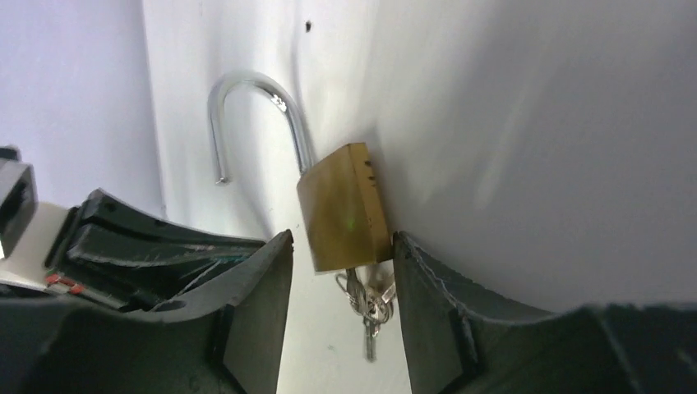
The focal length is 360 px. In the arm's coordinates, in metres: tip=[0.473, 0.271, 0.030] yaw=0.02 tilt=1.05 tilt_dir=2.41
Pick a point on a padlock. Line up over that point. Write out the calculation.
Padlock: pixel (349, 240)
Where the gripper would land: (357, 234)
Gap right in the image: about -0.005 m
Gap up in the image: about -0.004 m
Image right, in the arm's axes = (cos(yaw), sin(yaw)) = (cos(0.02), sin(0.02)) = (1.000, 0.020)
Image up, in the arm's axes = (-sin(yaw), cos(yaw)) = (-0.020, 1.000)
Move = gap right * image right + gap up * image up = -0.005 * (1.000, 0.020) + (-0.004) * (-0.020, 1.000) = (-0.005, -0.004) m
Goal = tip + move = (0.473, 0.271) + (-0.005, -0.004) = (0.468, 0.267) m
Distance to move = sqrt((-0.005)^2 + (-0.004)^2) = 0.006 m
Lined up to begin with (within 0.02 m)? 0.006 < 0.02, so yes
